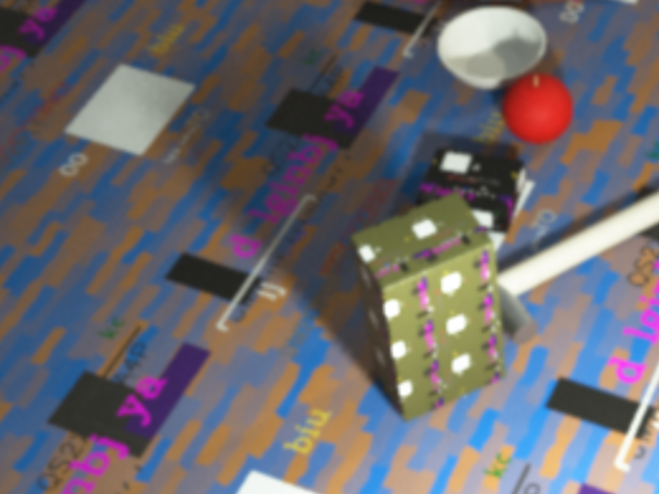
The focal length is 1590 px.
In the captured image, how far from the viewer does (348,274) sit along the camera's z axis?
57.55 inches

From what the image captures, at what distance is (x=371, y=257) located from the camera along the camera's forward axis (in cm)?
123.6

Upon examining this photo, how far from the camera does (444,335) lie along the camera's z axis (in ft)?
4.221

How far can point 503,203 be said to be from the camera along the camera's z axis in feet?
4.774

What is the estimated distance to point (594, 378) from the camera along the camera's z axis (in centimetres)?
135.1

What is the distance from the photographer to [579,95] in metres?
1.572

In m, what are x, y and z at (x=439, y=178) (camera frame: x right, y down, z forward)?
(0.103, -0.064, 1.486)

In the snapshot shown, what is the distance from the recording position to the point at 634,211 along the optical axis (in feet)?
4.695

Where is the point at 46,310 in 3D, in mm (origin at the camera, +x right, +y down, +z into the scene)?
(-257, 57, 1483)

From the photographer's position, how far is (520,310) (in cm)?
137.7

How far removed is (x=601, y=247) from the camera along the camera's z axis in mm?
1423
